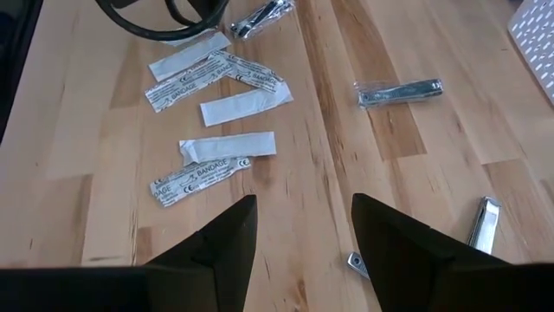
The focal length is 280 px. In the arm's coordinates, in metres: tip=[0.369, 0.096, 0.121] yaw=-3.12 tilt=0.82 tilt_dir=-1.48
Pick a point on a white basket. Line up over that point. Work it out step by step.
White basket: at (531, 22)
Spot straight below the gripper: (307, 251)
Offset right in the picture ~ 0.234 m
Offset up in the picture ~ 0.212 m
Picture right, in the arm's axes = (cos(yaw), sin(yaw)) = (cos(-3.12), sin(-3.12)) = (-1.000, -0.022)
Picture up, in the arm's axes = (-sin(yaw), cos(yaw)) = (0.022, -1.000)
Move = offset right * picture right + offset up * picture up = 0.234 * (-1.000, -0.022) + 0.212 * (0.022, -1.000) = (-0.229, -0.217) m
New position = tip + move = (0.369, 0.096) + (-0.229, -0.217) = (0.140, -0.121) m
Length of the move = sqrt((-0.229)**2 + (-0.217)**2) = 0.315 m
Lined up before moving (within 0.02 m)? 0.315 >= 0.02, so no
